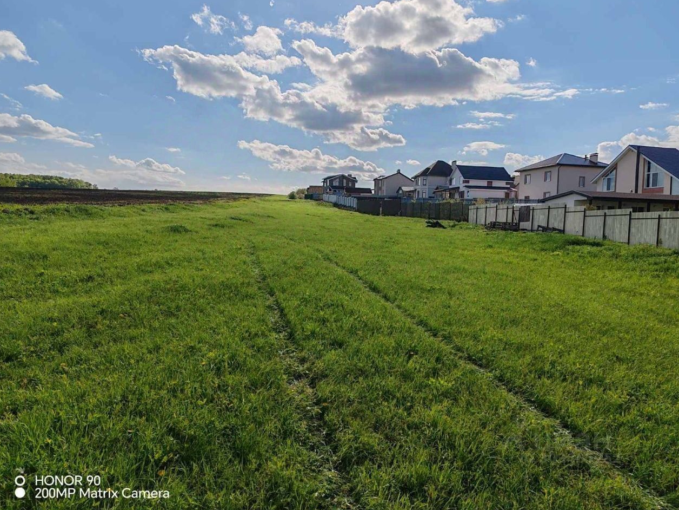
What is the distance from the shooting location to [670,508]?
257cm

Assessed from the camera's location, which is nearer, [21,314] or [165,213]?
[21,314]

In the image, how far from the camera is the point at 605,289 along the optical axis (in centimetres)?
850

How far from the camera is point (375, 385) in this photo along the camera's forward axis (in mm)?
3902

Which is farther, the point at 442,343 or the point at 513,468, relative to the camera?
the point at 442,343

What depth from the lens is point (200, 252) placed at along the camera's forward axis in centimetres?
1075

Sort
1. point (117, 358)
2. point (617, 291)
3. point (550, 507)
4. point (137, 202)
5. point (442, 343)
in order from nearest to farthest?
point (550, 507) < point (117, 358) < point (442, 343) < point (617, 291) < point (137, 202)

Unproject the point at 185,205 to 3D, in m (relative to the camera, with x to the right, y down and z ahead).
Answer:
(-14.71, -4.72, 31.87)

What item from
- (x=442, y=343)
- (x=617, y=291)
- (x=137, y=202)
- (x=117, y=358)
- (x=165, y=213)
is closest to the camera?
(x=117, y=358)

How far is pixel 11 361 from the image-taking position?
13.8ft

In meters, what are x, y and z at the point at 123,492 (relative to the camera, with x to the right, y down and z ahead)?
(-1.55, 1.71, 2.40)

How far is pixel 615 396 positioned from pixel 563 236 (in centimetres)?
1473

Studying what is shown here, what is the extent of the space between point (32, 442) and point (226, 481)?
5.50ft

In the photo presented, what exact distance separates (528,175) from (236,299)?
50458 mm

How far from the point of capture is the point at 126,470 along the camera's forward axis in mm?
2585

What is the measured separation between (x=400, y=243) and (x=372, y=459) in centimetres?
1289

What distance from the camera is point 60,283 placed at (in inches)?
288

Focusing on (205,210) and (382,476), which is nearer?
(382,476)

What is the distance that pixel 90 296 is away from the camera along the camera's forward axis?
6557mm

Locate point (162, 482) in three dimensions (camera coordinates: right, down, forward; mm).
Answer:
(-1341, 1722, 2534)

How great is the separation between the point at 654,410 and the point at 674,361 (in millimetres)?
1761

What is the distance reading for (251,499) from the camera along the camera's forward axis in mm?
2466

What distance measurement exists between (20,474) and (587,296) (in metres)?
9.73
